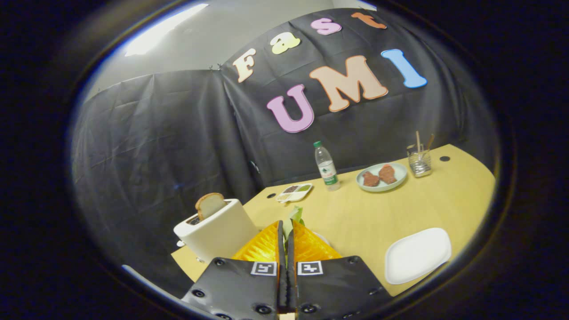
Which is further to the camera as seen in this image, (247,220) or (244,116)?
(244,116)

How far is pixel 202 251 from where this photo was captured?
254mm

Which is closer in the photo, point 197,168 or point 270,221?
point 270,221

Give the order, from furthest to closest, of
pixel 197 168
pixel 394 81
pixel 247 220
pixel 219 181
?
pixel 219 181, pixel 197 168, pixel 394 81, pixel 247 220

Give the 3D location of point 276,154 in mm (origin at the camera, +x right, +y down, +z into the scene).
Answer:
(-88, -94, 1082)

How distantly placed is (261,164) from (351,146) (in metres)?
0.670

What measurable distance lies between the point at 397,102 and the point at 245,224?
0.963 metres

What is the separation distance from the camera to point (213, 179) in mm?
841

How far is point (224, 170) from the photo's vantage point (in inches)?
37.99

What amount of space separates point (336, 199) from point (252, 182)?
28.23 inches

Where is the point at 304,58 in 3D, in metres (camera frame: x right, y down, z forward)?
(0.107, -0.813, 0.697)

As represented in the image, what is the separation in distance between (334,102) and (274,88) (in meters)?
0.440

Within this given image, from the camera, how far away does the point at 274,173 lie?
3.731ft

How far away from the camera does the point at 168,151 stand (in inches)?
24.78

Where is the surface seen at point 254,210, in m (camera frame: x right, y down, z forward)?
(-0.167, 0.254, 0.674)

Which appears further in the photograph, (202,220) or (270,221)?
(270,221)

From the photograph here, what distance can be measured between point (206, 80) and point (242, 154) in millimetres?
893

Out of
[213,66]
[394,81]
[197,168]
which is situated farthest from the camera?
[213,66]

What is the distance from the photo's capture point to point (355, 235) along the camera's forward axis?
0.985ft

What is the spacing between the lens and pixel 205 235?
274 millimetres

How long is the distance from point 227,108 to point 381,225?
1.258 meters

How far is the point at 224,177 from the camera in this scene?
930 mm

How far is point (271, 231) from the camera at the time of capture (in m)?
0.113
